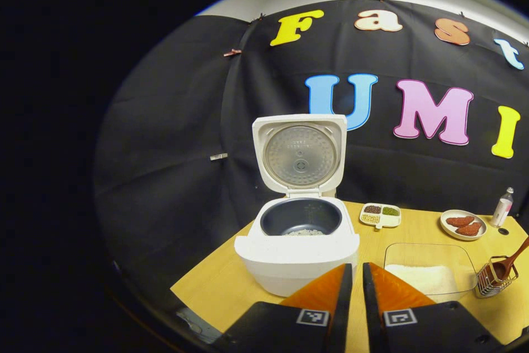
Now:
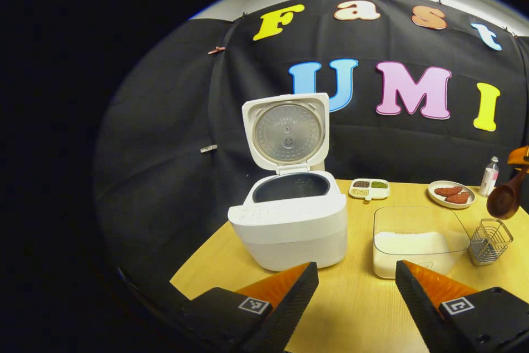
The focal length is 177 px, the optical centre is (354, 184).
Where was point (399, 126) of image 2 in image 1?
[416, 150]
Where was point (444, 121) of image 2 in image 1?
[462, 147]
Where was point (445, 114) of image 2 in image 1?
[464, 140]
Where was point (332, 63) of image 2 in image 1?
[350, 78]
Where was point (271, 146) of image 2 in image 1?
[282, 168]
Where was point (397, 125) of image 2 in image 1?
[414, 149]
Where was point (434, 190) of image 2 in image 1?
[446, 220]
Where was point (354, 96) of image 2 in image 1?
[372, 115]
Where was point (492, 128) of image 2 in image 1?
[509, 155]
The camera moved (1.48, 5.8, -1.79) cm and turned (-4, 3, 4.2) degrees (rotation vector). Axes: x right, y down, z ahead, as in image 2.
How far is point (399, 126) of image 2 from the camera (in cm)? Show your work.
In image 1: (416, 150)
Lens distortion: too large to triangulate
Depth ≈ 73.4 cm
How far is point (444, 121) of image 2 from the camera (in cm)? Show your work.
In image 1: (462, 147)
Lens distortion: too large to triangulate
Depth ≈ 68.9 cm
